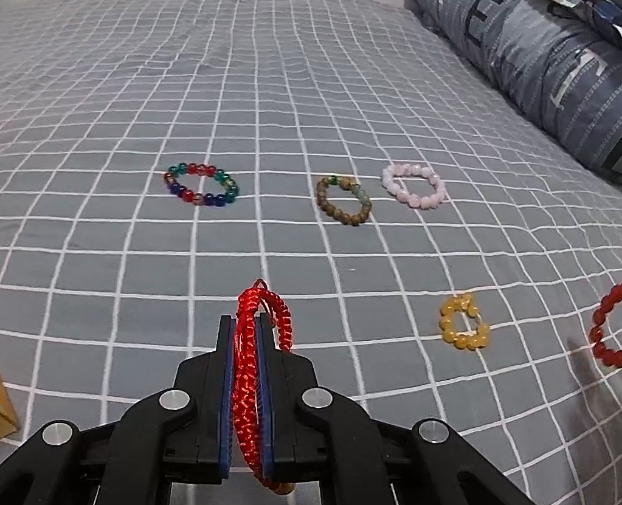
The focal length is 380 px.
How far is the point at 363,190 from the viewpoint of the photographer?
35.3 centimetres

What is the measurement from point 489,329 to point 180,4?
3.302ft

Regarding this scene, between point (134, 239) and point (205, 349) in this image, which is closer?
point (205, 349)

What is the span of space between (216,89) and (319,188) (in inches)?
10.71

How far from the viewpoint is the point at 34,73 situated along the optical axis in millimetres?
489

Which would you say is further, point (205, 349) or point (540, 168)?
point (540, 168)

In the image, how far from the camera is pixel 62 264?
0.735ft

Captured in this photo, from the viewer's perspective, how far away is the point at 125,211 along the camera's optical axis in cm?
27.5

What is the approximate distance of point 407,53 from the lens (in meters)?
0.796

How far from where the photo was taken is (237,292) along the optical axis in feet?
0.792

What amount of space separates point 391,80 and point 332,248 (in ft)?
1.637

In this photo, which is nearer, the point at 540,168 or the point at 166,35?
the point at 540,168

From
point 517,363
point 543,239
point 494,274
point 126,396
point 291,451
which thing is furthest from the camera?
point 543,239

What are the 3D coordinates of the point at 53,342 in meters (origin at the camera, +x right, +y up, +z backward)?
(-0.156, -0.058, -0.187)

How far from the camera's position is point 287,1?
871 millimetres

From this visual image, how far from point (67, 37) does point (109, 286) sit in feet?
2.566

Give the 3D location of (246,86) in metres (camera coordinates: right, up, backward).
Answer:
(-0.089, 0.247, -0.512)

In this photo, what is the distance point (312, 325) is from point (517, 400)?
16.0 cm

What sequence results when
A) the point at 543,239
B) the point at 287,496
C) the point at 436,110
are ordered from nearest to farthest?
the point at 287,496, the point at 543,239, the point at 436,110

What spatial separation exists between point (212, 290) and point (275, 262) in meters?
0.050

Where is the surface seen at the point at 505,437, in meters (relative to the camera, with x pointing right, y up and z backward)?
(0.133, -0.119, -0.201)

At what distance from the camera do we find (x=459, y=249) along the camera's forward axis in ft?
1.037

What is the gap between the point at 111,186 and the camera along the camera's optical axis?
0.294 metres
